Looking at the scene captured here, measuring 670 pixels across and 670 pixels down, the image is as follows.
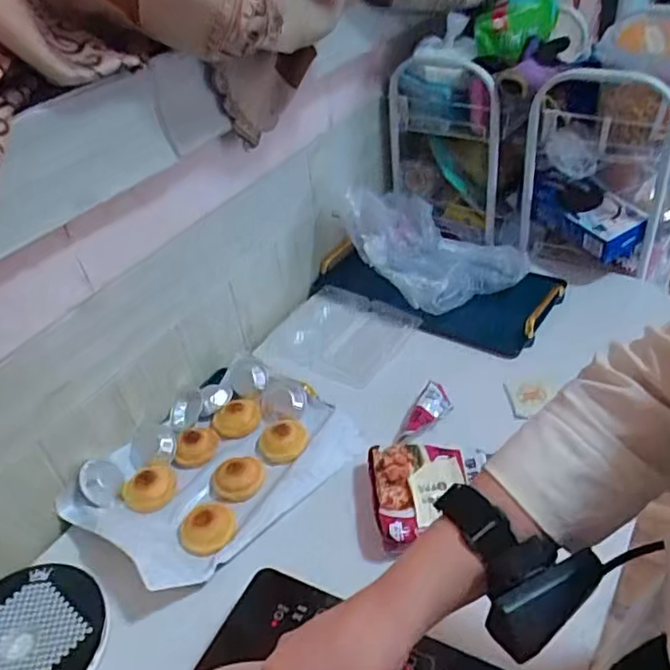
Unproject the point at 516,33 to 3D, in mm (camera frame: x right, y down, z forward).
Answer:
(321, -535, 1094)

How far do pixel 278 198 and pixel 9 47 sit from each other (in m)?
0.480

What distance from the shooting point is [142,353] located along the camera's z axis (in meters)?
0.837

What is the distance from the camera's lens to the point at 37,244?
2.088 ft

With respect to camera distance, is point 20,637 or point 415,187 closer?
point 20,637

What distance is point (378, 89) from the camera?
3.650ft

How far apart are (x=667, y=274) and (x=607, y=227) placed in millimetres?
367

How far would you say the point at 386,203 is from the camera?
1082mm

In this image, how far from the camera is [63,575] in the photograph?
0.713 meters

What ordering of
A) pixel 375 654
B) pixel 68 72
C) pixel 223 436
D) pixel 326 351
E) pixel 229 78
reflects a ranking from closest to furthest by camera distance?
pixel 375 654 → pixel 68 72 → pixel 229 78 → pixel 223 436 → pixel 326 351

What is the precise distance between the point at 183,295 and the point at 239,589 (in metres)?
0.408

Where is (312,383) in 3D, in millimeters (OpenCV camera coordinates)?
(-33, 72, 903)

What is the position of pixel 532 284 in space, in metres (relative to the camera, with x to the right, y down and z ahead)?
(0.331, -0.085, 1.032)

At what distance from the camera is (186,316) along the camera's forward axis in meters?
0.898

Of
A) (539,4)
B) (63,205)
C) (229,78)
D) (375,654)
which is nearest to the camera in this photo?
(375,654)

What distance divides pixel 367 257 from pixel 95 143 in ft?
1.611

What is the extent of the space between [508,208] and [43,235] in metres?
0.831

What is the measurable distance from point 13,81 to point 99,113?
0.090 m

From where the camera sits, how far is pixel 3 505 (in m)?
0.696

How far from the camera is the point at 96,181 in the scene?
679 mm

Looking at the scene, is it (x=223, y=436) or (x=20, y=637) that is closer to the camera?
(x=20, y=637)

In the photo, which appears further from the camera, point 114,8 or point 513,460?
point 114,8

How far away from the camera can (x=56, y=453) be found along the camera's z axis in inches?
29.23
